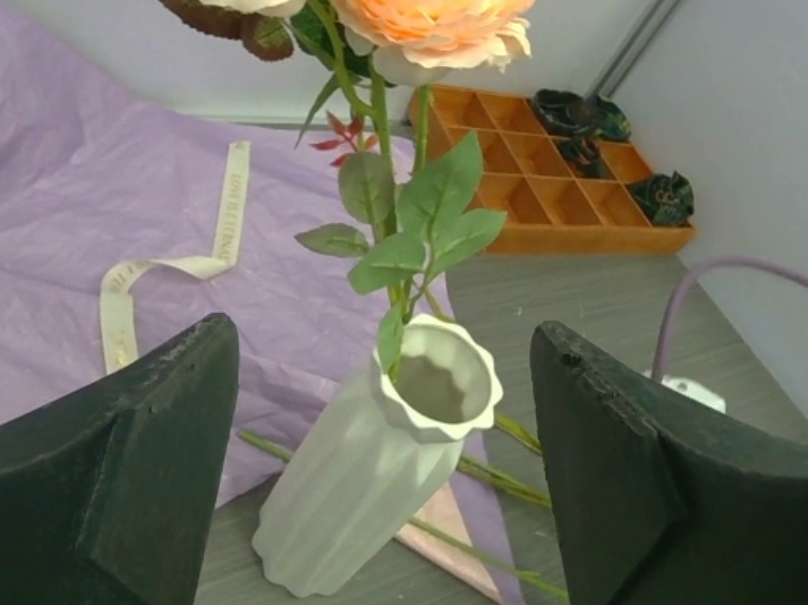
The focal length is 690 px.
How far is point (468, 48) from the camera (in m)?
0.21
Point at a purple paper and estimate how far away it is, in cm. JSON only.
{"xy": [49, 180], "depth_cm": 62.6}
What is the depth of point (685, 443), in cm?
7.6
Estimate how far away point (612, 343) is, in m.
0.78
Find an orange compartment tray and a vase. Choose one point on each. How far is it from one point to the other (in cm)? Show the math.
Orange compartment tray: pixel (576, 215), depth: about 87.6 cm
Vase: pixel (370, 465), depth: about 35.1 cm
Gap in the image plane: about 29.0 cm
Depth gap = 87.6 - 35.1 = 52.5 cm
Distance = sqrt(gap in the image plane^2 + depth gap^2) = sqrt(29.0^2 + 52.5^2) = 60.0 cm
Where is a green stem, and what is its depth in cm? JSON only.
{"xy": [250, 438], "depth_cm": 51.3}
